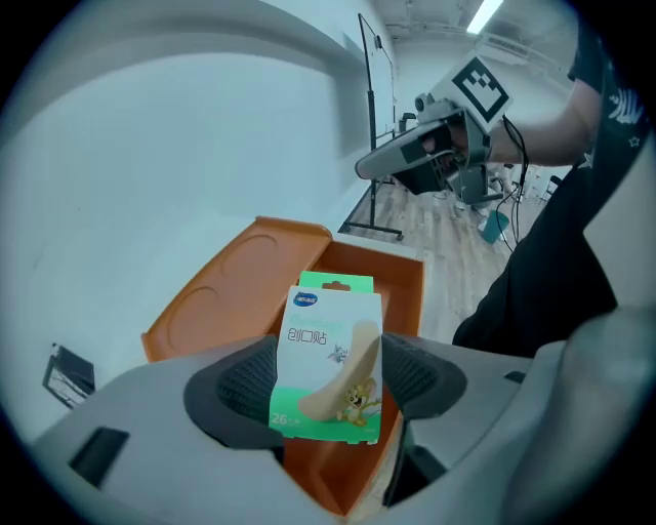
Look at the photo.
camera-to-package at (331, 349) distance (meters): 0.089
camera range to the orange container at (395, 283) (meters): 0.238
camera-to-point (391, 247) distance (meters): 0.305
estimated depth of point (421, 253) (meters): 1.416
front-most of point (291, 386), point (392, 219): point (291, 386)
nearer to lens (point (375, 374) / point (356, 135)): point (375, 374)
estimated depth of point (406, 204) (meters): 2.058
